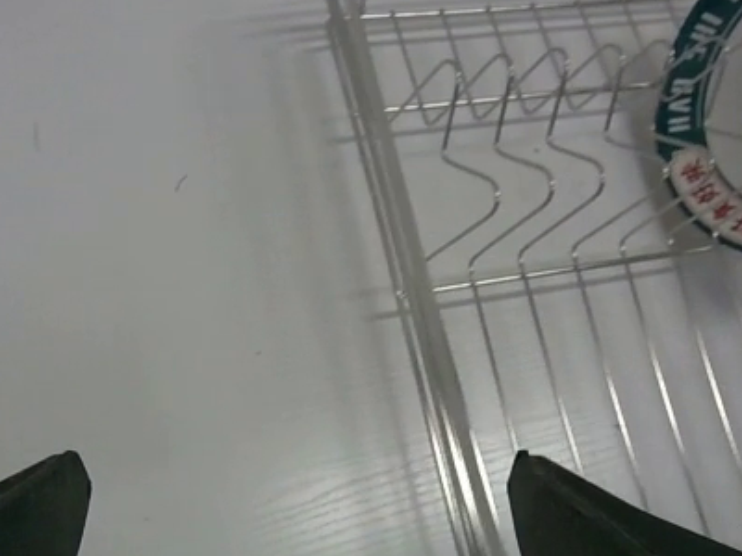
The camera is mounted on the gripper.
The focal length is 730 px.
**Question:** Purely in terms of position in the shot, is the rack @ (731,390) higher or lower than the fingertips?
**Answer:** higher

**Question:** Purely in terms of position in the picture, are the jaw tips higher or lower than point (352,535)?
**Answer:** higher

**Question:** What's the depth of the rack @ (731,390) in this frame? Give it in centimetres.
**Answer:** 41.5 centimeters

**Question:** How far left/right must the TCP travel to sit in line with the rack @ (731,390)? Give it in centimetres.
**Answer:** right 24.0 centimeters

